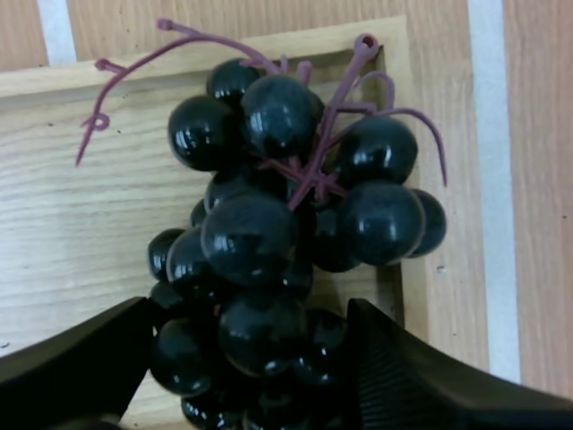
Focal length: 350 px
Prompt: Which would the camera see as farther away: pixel (427,399) or pixel (537,263)? Answer in a sentence.
Response: From the camera's viewpoint, the farther of pixel (427,399) and pixel (537,263) is pixel (537,263).

Prompt: Between pixel (108,407) and pixel (99,41), which is at greater depth? Answer in a sentence.
Response: Of pixel (108,407) and pixel (99,41), the one farther from the camera is pixel (99,41).

Prompt: If I drew a straight line from pixel (537,263) to pixel (99,41), how long would it be? Answer in a sentence.
Response: Between pixel (537,263) and pixel (99,41), the distance is 7.7 in.

Prompt: Please estimate how far pixel (389,199) lies from pixel (427,399). Answer in a sentence.
Response: The Euclidean distance from pixel (389,199) to pixel (427,399) measures 1.6 in.

Prompt: Estimate the distance from the camera to pixel (389,199). Answer in a sentence.
Response: Relative to the camera, pixel (389,199) sits at a depth of 3.0 in.

Prompt: Pixel (187,290) is less than 7.8 in from camera, true? (Y/N)
Response: Y.

